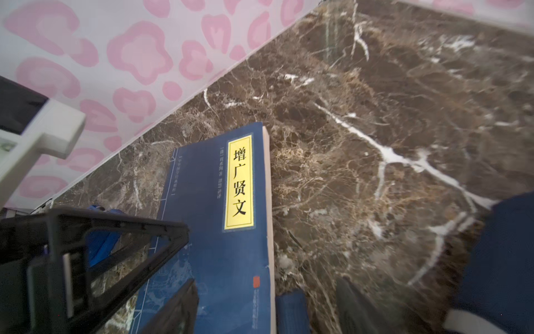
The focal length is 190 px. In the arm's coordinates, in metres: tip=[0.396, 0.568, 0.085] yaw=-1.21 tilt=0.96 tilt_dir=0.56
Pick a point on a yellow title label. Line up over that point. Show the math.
Yellow title label: pixel (240, 187)
Where the gripper would land: (287, 271)
Gap right in the picture ≈ -0.040 m
Gap up in the picture ≈ 0.070 m
Picture right, in the arm's axes = (cos(yaw), sin(yaw)) = (cos(-1.21), sin(-1.21)) = (0.353, -0.936)
Picture up, in the arm's axes = (-sin(yaw), cos(yaw)) = (0.936, 0.353)
Move = gap right × picture right + gap up × picture up = -0.040 × (0.353, -0.936) + 0.070 × (0.936, 0.353) = (0.051, 0.062) m
Goal = tip + move = (0.396, 0.568) + (0.051, 0.062) = (0.447, 0.630) m
Length of the move = √(0.051² + 0.062²) = 0.080 m
Already lined up (within 0.02 m)? 0.080 ≥ 0.02, so no
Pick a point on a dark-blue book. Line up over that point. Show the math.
Dark-blue book: pixel (215, 196)
Where the gripper would land: (287, 271)
Gap right in the picture ≈ -0.067 m
Gap up in the picture ≈ 0.064 m
Picture right, in the arm's axes = (cos(yaw), sin(yaw)) = (cos(-1.21), sin(-1.21)) = (0.353, -0.936)
Picture up, in the arm's axes = (-sin(yaw), cos(yaw)) = (0.936, 0.353)
Move = gap right × picture right + gap up × picture up = -0.067 × (0.353, -0.936) + 0.064 × (0.936, 0.353) = (0.036, 0.085) m
Goal = tip + move = (0.396, 0.568) + (0.036, 0.085) = (0.432, 0.653) m
Length of the move = √(0.036² + 0.085²) = 0.092 m
Already lined up (within 0.02 m)? 0.092 ≥ 0.02, so no
